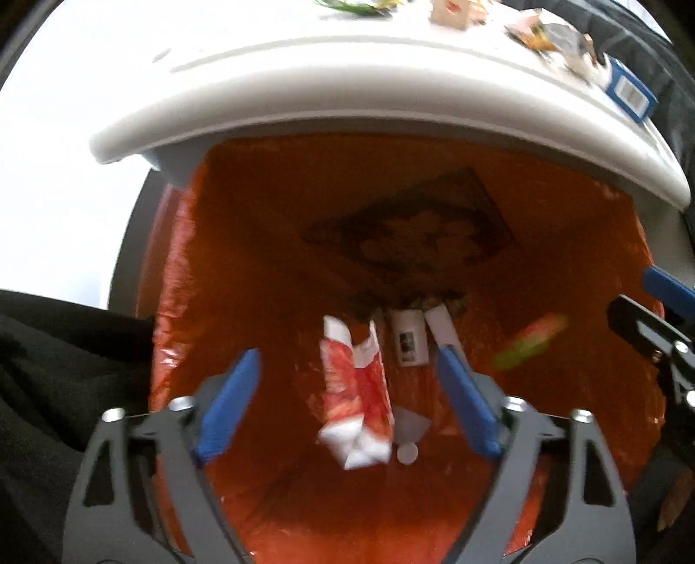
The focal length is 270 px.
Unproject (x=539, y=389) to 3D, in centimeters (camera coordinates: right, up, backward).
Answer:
(25.4, -14.4, -27.1)

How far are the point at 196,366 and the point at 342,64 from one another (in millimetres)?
166

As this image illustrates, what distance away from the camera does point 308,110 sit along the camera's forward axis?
0.341 feet

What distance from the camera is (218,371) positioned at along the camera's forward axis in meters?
0.14

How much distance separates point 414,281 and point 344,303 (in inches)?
4.34

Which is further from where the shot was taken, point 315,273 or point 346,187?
point 315,273

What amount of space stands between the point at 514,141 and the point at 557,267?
198 mm

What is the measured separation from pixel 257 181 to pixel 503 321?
39.1 cm

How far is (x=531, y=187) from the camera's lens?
15.7cm

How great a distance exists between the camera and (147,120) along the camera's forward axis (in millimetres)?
96

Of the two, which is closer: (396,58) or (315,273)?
(396,58)

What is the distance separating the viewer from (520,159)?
13.7cm

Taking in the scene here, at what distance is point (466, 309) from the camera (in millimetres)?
389

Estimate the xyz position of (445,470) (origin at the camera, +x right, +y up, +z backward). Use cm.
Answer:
(12.1, -23.8, -26.0)

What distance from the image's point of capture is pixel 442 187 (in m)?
0.17

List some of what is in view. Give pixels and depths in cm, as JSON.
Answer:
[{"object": "orange-lined trash bin", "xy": [269, 270], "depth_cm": 22.3}]

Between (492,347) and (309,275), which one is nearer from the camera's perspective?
(309,275)

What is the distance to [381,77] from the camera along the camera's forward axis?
93 mm
